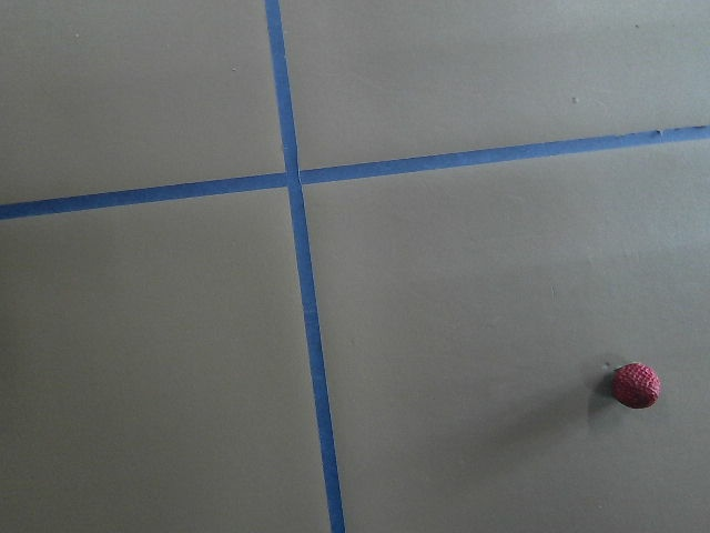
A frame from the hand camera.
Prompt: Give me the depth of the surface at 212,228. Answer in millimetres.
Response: approximately 350mm

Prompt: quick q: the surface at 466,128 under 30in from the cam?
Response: yep

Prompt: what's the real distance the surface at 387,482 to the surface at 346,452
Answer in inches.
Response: approximately 1.4in

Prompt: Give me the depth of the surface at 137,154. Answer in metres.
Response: approximately 0.347m

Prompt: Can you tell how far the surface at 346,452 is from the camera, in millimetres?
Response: approximately 355mm

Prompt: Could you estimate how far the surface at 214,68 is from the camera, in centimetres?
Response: approximately 35.1cm

